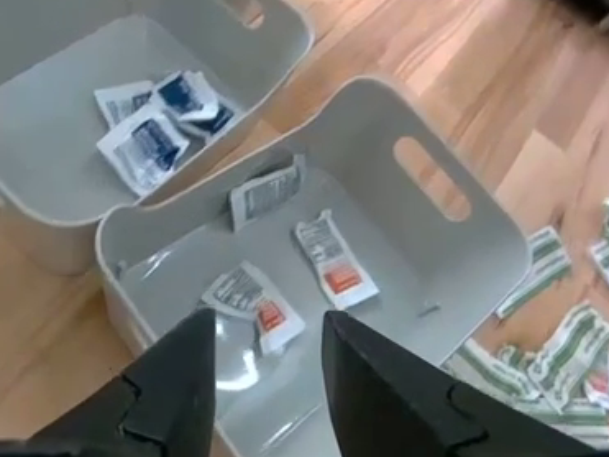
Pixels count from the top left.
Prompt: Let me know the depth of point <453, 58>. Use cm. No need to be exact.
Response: 48cm

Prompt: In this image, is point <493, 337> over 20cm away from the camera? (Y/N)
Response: Y

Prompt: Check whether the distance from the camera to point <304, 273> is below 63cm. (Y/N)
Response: Y

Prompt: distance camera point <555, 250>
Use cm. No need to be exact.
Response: 42cm

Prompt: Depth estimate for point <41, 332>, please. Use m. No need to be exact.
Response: 0.26m

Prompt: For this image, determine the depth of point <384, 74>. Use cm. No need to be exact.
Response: 44cm

